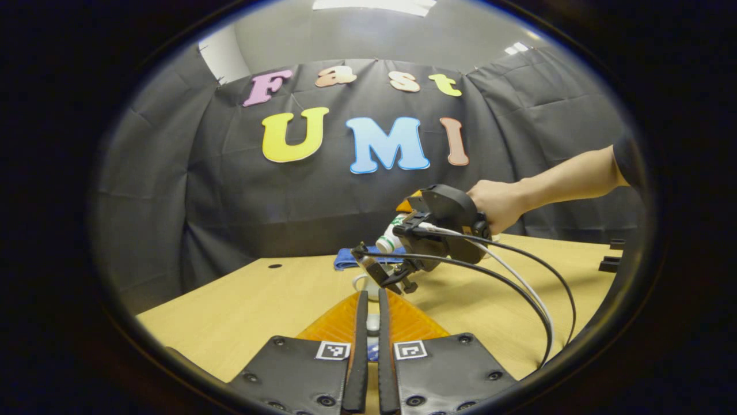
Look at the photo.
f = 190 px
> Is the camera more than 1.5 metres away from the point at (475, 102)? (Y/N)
N
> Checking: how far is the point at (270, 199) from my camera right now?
Estimated at 71.9 centimetres.
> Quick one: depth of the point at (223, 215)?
The point at (223, 215) sits about 67.3 centimetres away.
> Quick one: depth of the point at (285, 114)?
73.5 centimetres or so.
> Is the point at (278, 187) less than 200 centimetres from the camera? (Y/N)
Y
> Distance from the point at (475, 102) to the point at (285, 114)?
Straight line: 114.1 centimetres.
